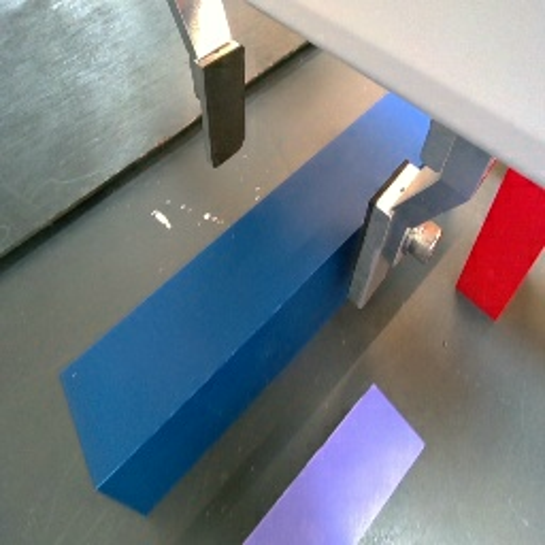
<question>What's the z-distance of pixel (x=156, y=316) from the camera (centimetres)? Leave out the unit.</question>
<answer>12.3</answer>
<question>Camera distance of pixel (x=256, y=482) (centimetres)? Leave out the unit.</question>
<answer>12.8</answer>
<question>Can you tell if pixel (x=177, y=386) is more than 22 cm away from the camera? Reply YES or NO.</question>
<answer>NO</answer>
